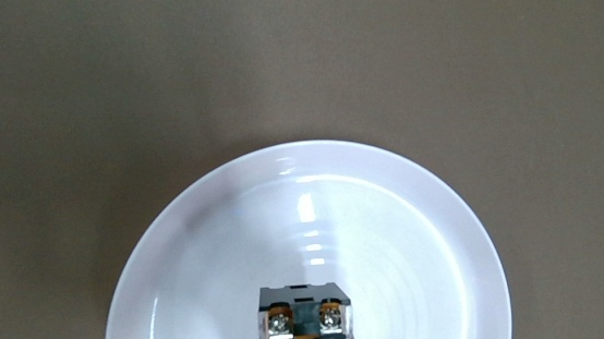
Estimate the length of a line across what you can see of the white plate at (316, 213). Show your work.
Real size: about 17.4 cm
Edges: (117, 288), (504, 279)
Apparent size = sqrt((504 - 117)^2 + (288 - 279)^2) = 387 px
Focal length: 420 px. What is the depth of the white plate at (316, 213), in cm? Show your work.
Depth = focal length * real size / apparent size = 420 * 17.4 / 387 = 18.9 cm
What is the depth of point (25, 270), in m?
0.17
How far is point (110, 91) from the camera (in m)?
0.18
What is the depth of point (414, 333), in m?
0.21
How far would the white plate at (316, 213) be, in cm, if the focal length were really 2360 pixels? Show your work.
Depth = focal length * real size / apparent size = 2360 * 17.4 / 387 = 106.1 cm
